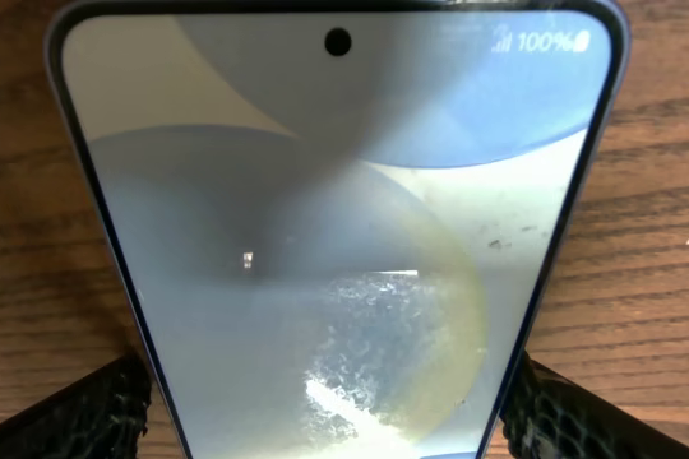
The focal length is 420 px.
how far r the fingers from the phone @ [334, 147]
Around 0.057 m to the phone @ [334, 147].

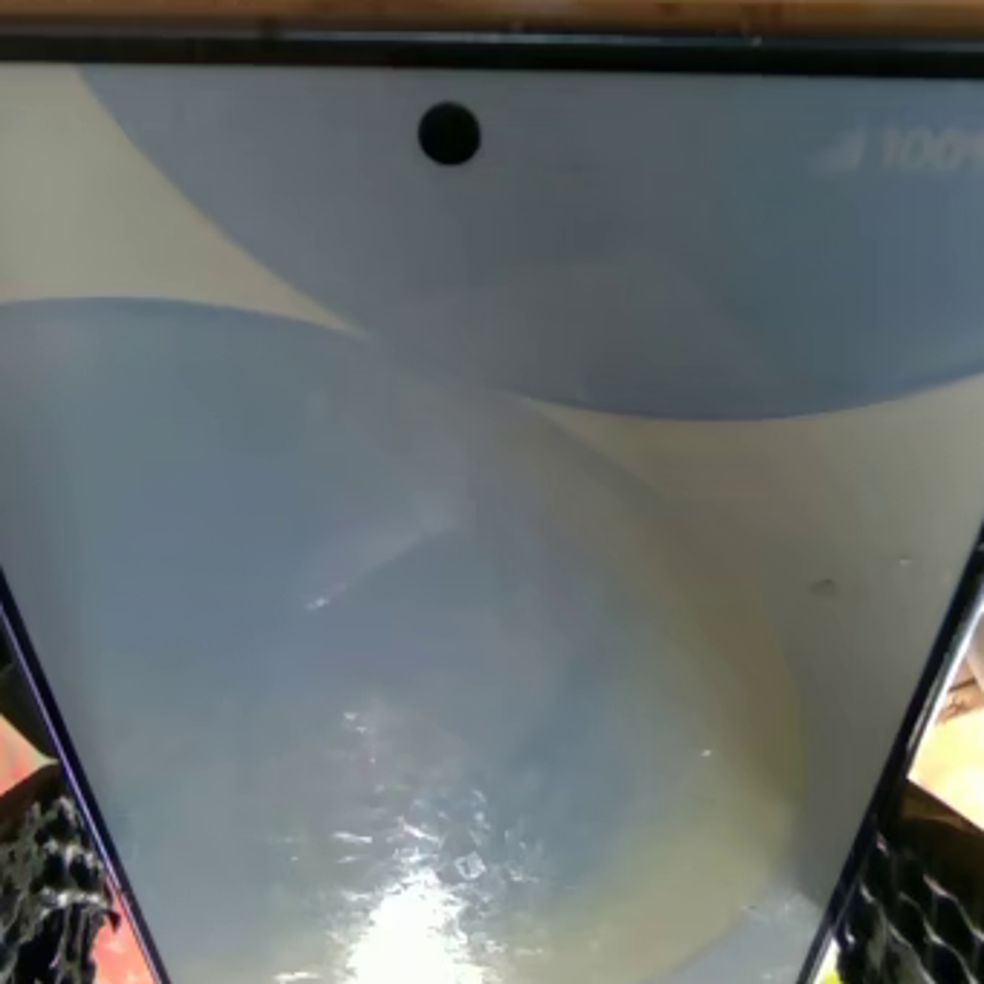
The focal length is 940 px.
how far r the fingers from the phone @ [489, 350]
Around 0.055 m to the phone @ [489, 350].

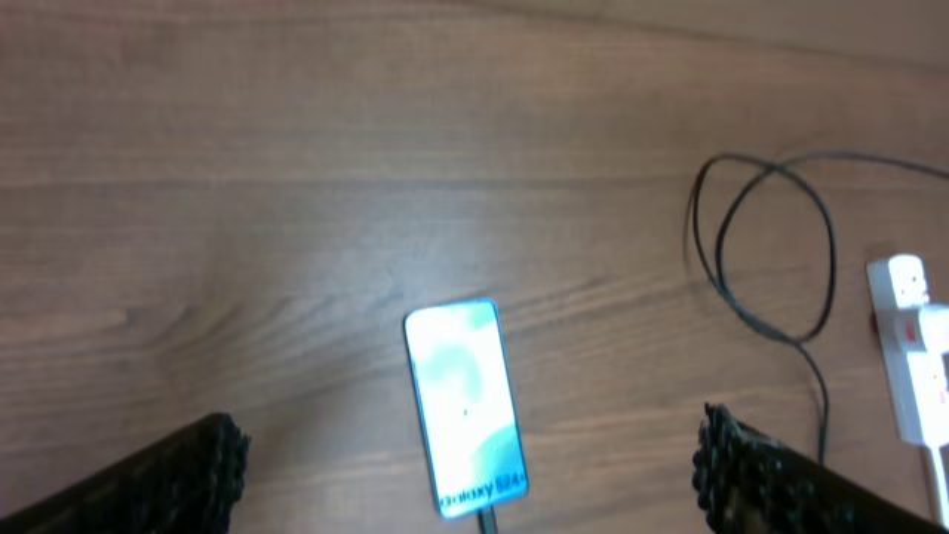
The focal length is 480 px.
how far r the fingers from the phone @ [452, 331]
Around 0.284 m to the phone @ [452, 331].

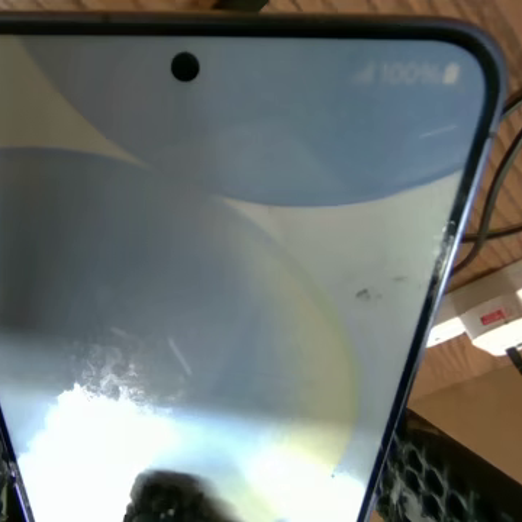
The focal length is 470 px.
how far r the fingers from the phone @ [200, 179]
Around 0.055 m to the phone @ [200, 179].

